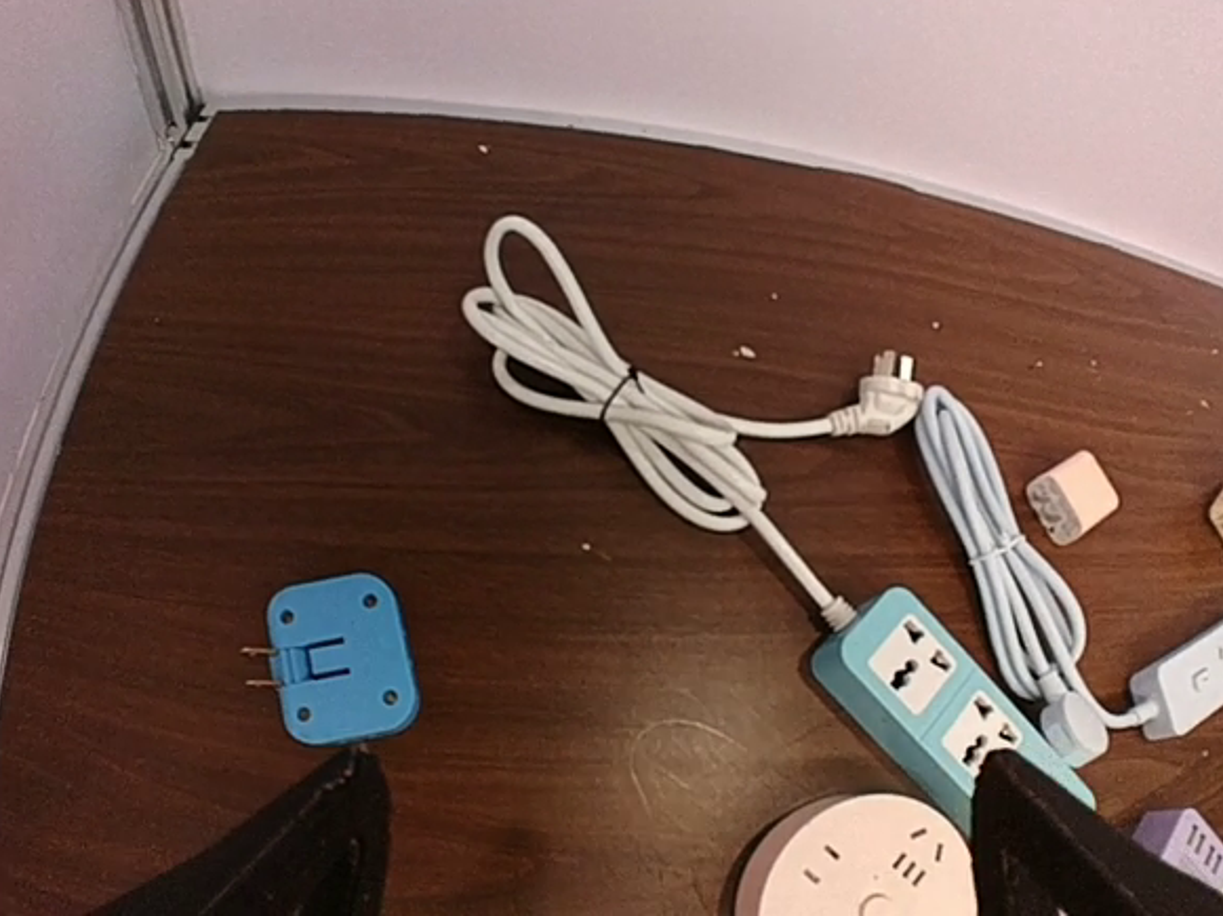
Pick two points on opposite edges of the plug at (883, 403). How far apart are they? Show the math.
Real span ≈ 3.3 cm
Edge pixels: (859, 385), (907, 422)
Apparent span = √((907 - 859)² + (422 - 385)²) = 61 px
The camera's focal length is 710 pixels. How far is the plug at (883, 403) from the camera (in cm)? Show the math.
Depth = focal length · real span / apparent span = 710 · 3.3 / 61 = 38.4 cm
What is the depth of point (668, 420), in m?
0.31
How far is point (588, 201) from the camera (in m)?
0.41
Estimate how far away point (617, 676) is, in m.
0.29
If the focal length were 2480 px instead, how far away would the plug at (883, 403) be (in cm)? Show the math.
Depth = focal length · real span / apparent span = 2480 · 3.3 / 61 = 134.2 cm
